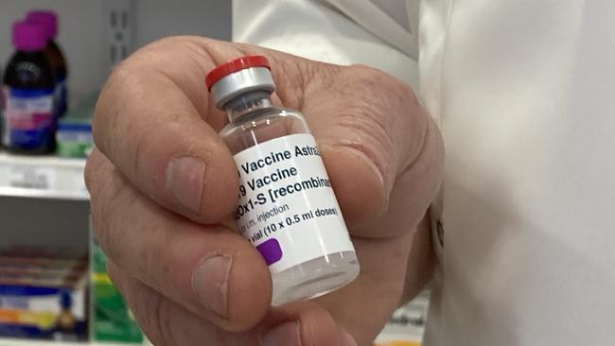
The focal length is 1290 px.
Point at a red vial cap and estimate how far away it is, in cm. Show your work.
Position in the image: (235, 67)
Opposite edges: (205, 78), (266, 58)
Apparent size = √((266 − 205)² + (78 − 58)²) = 64 px
True size ≈ 1.3 cm
Depth = focal length × true size / apparent size = 1290 × 1.3 / 64 = 26.2 cm
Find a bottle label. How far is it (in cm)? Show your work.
Position in the image: (289, 202)
Opposite edges: (267, 141), (308, 260)
Apparent size = √((308 − 267)² + (260 − 141)²) = 126 px
True size ≈ 2.5 cm
Depth = focal length × true size / apparent size = 1290 × 2.5 / 126 = 25.6 cm
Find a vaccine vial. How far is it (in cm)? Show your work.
Position in the image: (281, 186)
Opposite edges: (234, 60), (323, 294)
Apparent size = √((323 − 234)² + (294 − 60)²) = 250 px
True size ≈ 5.0 cm
Depth = focal length × true size / apparent size = 1290 × 5.0 / 250 = 25.8 cm
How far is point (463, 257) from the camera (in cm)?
32.6
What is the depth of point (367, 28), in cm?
37.4
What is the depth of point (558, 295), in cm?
29.1
